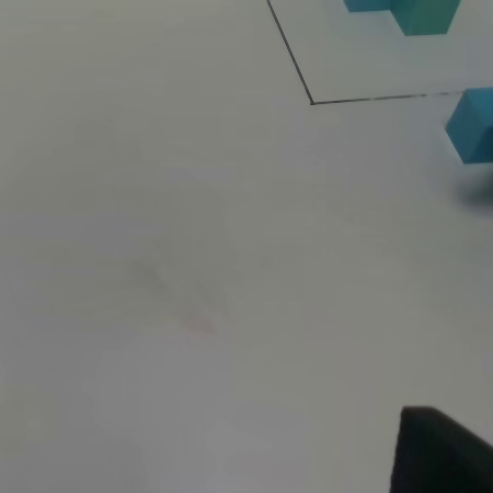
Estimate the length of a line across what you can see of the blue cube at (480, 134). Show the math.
Physical span ≈ 5.5 cm
Endpoints: (480, 88), (480, 162)
Span in pixels = 162 − 88 = 74 px
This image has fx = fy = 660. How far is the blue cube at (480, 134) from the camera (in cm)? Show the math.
Depth = focal length × physical span / span in pixels = 660 × 5.5 / 74 = 49.1 cm
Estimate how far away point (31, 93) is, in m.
0.505
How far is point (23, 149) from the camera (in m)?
0.471
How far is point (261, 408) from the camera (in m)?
0.373
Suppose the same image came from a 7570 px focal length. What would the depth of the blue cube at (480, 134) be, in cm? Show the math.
Depth = focal length × physical span / span in pixels = 7570 × 5.5 / 74 = 562.6 cm
